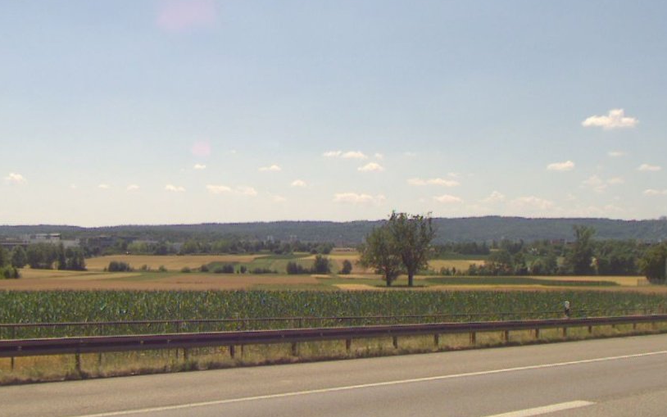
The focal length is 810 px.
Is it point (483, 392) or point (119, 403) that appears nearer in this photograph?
point (119, 403)

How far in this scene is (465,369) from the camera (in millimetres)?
16558

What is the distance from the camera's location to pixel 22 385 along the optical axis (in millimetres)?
12703

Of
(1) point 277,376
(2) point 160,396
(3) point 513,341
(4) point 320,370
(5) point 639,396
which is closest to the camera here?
(2) point 160,396

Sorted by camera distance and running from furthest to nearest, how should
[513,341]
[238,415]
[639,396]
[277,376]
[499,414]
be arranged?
[513,341] > [277,376] > [639,396] > [499,414] > [238,415]

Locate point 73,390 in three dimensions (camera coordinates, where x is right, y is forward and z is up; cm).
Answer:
(-405, 1208, -271)

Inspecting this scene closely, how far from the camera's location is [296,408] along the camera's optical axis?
1045cm

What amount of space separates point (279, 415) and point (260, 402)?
120 cm

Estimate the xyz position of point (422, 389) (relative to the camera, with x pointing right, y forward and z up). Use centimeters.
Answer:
(136, 1289, -272)

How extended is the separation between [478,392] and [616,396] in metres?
1.91

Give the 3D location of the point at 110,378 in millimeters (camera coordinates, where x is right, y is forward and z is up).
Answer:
(-3994, 13999, -2896)

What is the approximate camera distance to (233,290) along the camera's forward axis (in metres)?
46.0

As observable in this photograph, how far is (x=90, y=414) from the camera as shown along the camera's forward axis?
381 inches

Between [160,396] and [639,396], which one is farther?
[639,396]

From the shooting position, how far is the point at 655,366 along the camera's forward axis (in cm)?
1756

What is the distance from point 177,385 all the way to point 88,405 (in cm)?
278

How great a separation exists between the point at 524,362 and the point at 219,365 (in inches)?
259

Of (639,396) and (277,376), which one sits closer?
(639,396)

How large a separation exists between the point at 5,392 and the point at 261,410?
14.2 ft

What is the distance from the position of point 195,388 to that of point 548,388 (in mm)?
5499

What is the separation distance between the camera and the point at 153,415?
31.3ft

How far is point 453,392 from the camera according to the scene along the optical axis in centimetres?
1256

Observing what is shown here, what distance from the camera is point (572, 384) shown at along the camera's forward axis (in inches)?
552
